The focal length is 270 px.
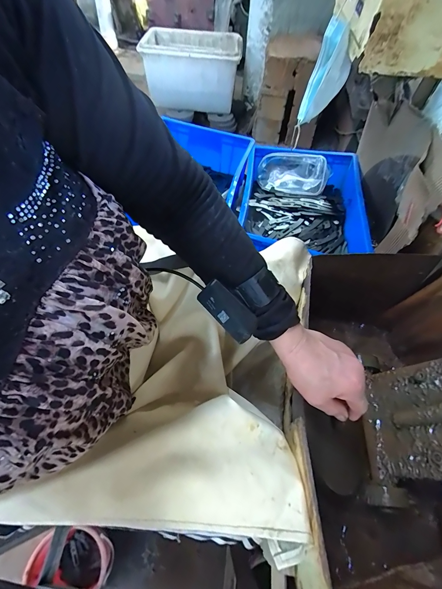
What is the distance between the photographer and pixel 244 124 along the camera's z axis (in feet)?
7.024

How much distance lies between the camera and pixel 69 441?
19.9cm

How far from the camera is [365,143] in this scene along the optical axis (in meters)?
0.676

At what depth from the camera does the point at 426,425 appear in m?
0.388

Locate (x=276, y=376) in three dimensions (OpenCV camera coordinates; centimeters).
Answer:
(9.3, 13.6, 45.7)

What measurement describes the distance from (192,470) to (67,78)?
1.184 ft

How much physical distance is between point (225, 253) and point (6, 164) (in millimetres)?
191

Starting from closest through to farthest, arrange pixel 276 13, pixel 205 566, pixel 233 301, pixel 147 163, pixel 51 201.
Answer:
pixel 51 201 < pixel 147 163 < pixel 233 301 < pixel 205 566 < pixel 276 13

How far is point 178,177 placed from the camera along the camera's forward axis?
0.868ft

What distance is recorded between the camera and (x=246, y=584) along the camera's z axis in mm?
505

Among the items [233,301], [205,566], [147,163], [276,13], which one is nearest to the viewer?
[147,163]

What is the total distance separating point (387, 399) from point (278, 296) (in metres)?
0.304

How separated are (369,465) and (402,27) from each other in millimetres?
661

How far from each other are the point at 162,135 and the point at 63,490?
350 millimetres

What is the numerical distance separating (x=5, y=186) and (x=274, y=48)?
2078 millimetres

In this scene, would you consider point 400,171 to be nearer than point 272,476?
No

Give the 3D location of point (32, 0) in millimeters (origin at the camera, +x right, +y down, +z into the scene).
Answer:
(-103, -162, 151)

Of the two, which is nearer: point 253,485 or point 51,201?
point 51,201

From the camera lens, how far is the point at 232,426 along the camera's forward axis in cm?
32.7

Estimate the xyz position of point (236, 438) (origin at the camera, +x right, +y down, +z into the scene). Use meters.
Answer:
(0.019, 0.171, 0.325)

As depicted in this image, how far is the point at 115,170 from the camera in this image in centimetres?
22.4

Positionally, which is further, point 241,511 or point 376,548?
point 376,548

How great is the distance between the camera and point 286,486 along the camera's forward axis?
307mm
